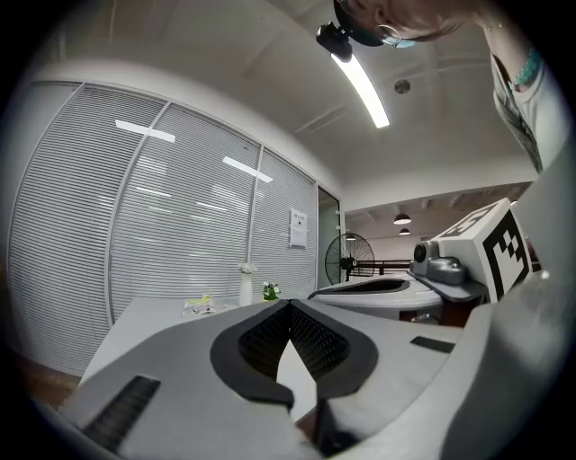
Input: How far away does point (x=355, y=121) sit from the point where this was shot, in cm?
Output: ~209.1 centimetres.
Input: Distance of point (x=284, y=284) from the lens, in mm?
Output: ~1561 millimetres.
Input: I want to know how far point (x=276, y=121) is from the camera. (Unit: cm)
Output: ~175.9 centimetres.
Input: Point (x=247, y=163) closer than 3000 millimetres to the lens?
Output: Yes.
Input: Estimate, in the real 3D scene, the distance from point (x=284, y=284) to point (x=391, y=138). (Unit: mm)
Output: ~3693 millimetres.
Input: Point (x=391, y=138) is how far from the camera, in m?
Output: ~2.270 metres.
